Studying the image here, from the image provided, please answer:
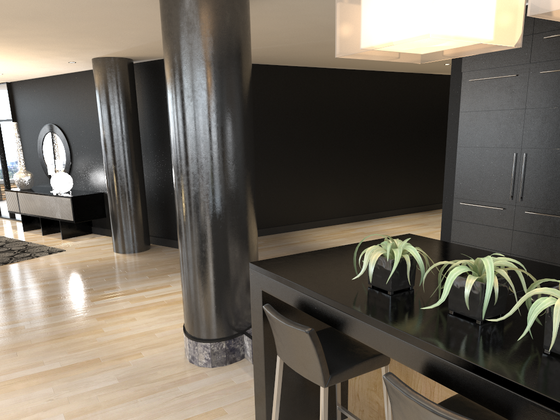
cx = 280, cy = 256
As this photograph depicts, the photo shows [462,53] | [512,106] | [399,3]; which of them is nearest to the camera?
[399,3]

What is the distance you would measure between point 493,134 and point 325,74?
426cm

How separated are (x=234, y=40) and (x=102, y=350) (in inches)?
104

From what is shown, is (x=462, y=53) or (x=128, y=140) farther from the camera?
(x=128, y=140)

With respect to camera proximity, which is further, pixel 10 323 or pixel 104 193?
pixel 104 193

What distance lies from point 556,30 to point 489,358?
3.74m

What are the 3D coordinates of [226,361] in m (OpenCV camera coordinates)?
(-0.41, 0.80, 3.68)

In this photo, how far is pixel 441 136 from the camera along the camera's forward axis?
393 inches

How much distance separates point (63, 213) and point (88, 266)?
78.6 inches

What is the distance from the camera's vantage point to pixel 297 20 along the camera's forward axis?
4585 millimetres

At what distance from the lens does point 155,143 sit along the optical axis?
23.7ft

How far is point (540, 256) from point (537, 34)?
1.92 metres

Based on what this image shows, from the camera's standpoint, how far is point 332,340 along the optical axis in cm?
235

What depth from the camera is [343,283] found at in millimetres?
2156

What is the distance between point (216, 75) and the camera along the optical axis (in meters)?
3.20

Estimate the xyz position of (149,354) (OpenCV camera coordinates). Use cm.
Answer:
(-106, 79, 391)

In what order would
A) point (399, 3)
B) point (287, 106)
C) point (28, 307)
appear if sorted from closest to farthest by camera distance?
point (399, 3) → point (28, 307) → point (287, 106)

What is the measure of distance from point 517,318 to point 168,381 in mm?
2499

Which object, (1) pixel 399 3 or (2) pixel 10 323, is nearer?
(1) pixel 399 3

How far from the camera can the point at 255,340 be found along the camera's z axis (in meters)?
2.60

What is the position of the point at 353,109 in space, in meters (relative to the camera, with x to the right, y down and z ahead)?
(1.31, -2.64, 8.65)

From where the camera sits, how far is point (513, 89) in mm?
4376

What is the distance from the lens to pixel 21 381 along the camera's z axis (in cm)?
352
